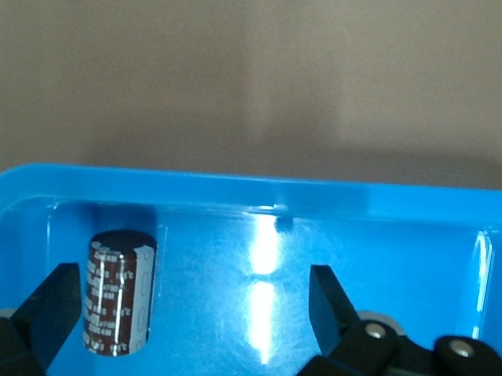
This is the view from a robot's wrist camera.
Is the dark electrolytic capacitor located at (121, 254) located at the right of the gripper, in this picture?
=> nope
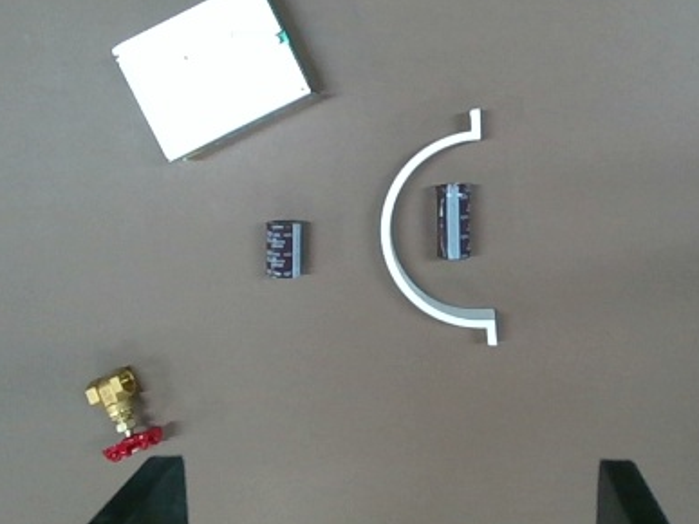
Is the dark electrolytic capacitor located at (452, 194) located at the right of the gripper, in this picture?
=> yep
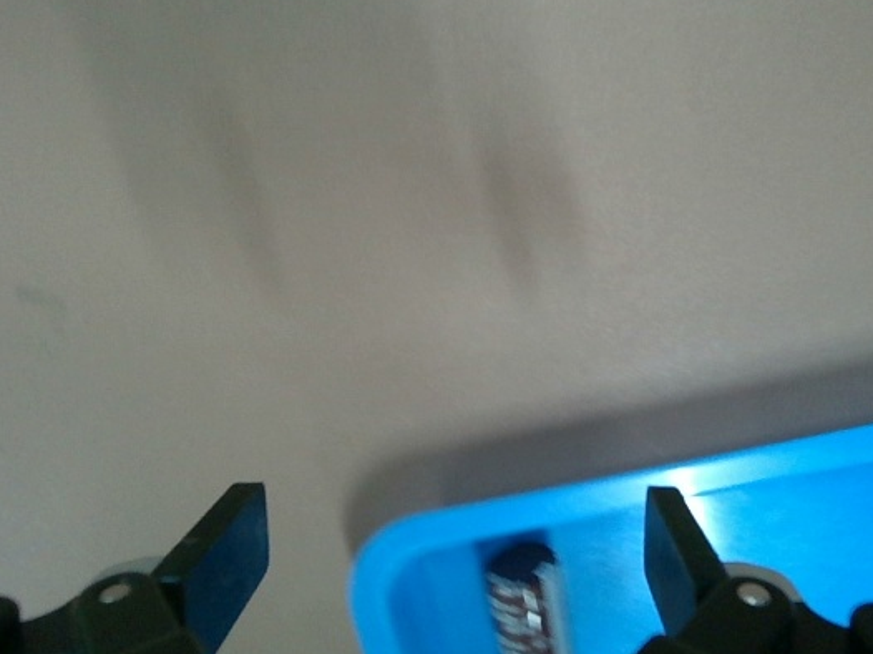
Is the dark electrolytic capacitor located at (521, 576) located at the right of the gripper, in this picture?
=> yep
